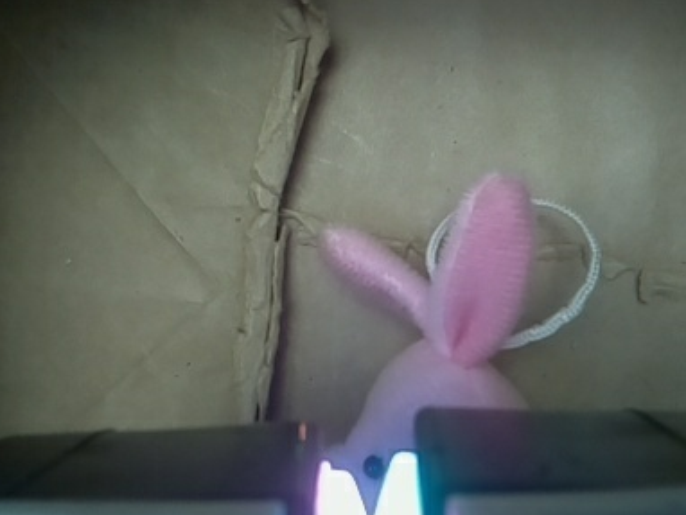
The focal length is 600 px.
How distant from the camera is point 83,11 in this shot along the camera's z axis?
12.3 centimetres

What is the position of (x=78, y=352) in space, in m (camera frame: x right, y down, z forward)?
(-0.058, 0.021, 0.128)

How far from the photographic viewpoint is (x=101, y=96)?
12.5 centimetres

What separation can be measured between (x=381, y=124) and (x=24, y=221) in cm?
8.1

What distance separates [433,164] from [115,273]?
2.81 inches

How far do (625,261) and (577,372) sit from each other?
0.024 metres

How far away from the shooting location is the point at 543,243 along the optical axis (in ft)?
0.388

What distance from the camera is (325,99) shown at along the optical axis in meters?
0.121

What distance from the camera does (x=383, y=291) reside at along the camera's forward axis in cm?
10.5

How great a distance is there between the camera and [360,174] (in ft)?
0.398

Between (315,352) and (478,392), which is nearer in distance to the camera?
(478,392)

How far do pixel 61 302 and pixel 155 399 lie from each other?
0.030m

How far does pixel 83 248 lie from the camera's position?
0.128 m

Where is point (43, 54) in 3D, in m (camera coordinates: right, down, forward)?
(-0.065, -0.044, 0.126)

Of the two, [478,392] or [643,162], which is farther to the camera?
[643,162]

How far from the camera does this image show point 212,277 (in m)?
0.124

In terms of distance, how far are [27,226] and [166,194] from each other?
0.033 meters

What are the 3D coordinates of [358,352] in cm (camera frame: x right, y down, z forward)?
(0.3, 2.0, 12.2)

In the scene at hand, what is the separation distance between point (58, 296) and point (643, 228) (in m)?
0.124

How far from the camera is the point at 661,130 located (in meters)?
0.114
